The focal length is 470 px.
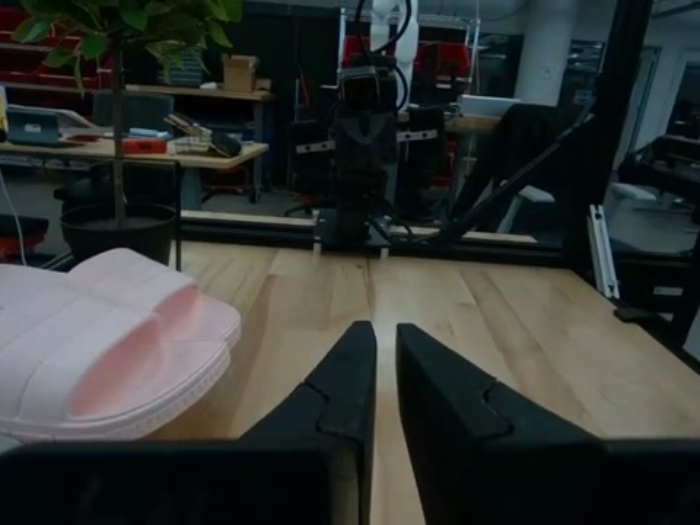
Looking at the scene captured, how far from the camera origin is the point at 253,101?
4.806 metres

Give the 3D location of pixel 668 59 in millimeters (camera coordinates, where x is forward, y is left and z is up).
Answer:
(4522, -3035, 1937)

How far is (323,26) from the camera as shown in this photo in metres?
4.780

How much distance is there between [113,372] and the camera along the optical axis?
0.849ft

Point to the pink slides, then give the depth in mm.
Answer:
(64, 358), 246 mm

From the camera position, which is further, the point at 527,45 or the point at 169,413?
the point at 527,45

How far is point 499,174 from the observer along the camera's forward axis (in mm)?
2282

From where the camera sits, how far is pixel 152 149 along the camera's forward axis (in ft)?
6.885

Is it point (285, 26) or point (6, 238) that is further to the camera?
point (285, 26)

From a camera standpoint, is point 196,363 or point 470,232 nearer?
point 196,363

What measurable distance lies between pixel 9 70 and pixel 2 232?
3.137 m

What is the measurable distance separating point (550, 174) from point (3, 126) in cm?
244.7

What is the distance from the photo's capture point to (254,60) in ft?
16.060

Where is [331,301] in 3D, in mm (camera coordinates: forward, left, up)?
(593, 23, -49)

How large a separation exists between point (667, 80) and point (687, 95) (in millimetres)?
236

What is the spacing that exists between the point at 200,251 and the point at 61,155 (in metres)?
1.608

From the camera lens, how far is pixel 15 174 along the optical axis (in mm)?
3165

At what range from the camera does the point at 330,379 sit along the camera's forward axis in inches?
2.95
